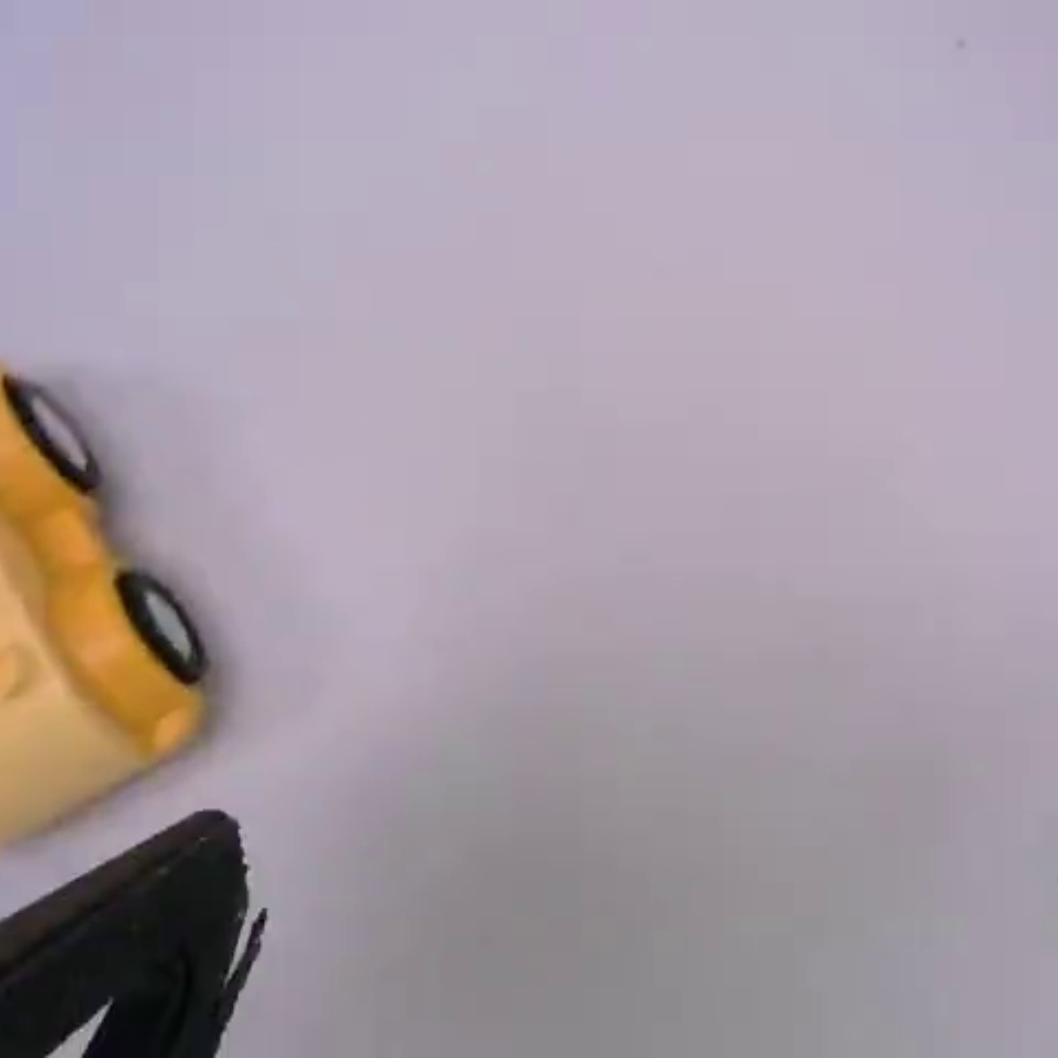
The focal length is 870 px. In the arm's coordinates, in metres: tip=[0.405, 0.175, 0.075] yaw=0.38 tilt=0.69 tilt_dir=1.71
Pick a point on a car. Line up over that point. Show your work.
Car: at (47, 640)
Going straight down, the gripper lands at: (572, 787)
Error right in the image ≈ -0.100 m
Error up in the image ≈ 0.030 m
Image right, in the arm's axes = (cos(yaw), sin(yaw)) = (cos(0.38), sin(0.38)) = (0.929, 0.371)
Image up, in the arm's axes = (-sin(yaw), cos(yaw)) = (-0.371, 0.929)
Move = error right · image right + error up · image up = -0.100 · (0.929, 0.371) + 0.030 · (-0.371, 0.929) = (-0.104, -0.009) m
Goal = tip + move = (0.405, 0.175) + (-0.104, -0.009) = (0.301, 0.166) m
Length of the move = √((-0.104)² + (-0.009)²) = 0.104 m
Already lined up (within 0.02 m)? 0.104 ≥ 0.02, so no
